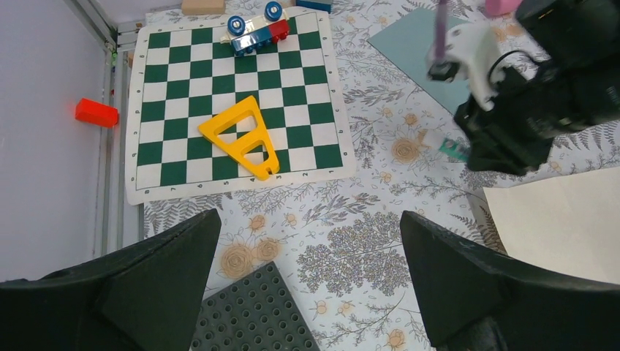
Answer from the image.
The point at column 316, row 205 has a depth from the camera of 43 centimetres.
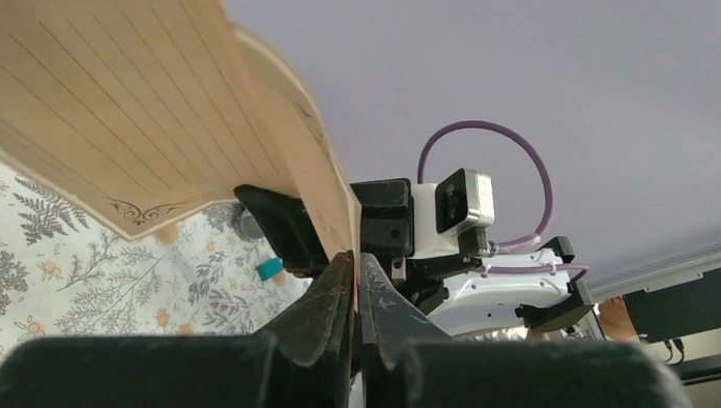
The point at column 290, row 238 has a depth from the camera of 32 centimetres.
